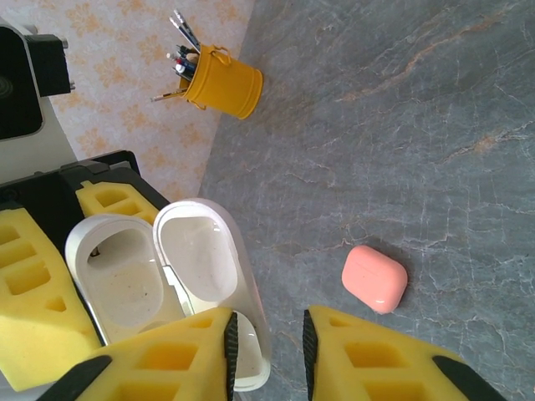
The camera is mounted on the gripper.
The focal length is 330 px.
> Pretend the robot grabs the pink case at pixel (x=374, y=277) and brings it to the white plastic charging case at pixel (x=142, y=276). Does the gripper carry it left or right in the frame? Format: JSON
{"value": "left"}
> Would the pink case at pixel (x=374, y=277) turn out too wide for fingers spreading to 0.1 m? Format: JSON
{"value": false}
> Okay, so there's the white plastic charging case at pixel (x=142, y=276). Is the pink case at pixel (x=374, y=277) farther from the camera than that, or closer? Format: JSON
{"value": "farther"}
